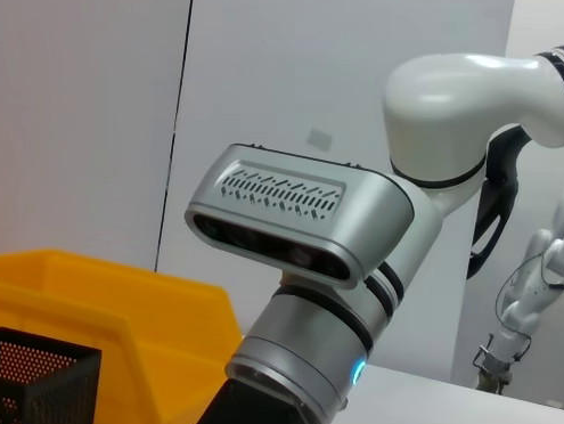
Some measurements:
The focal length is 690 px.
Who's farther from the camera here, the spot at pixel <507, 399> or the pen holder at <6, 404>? spot at pixel <507, 399>
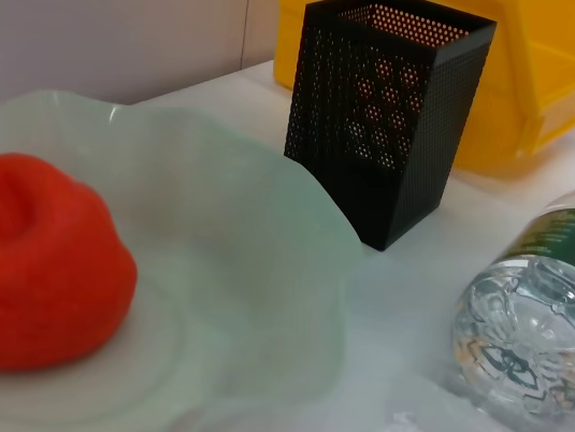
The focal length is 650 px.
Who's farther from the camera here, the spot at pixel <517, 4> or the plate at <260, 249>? spot at pixel <517, 4>
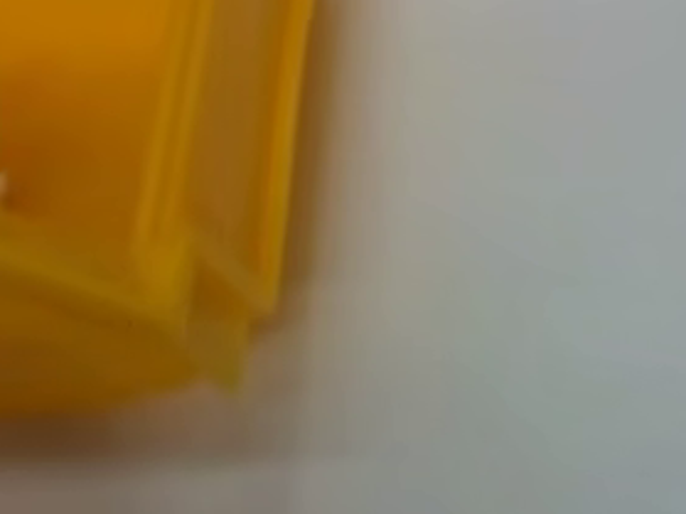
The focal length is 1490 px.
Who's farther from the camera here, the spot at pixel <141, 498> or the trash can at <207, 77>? spot at pixel <141, 498>
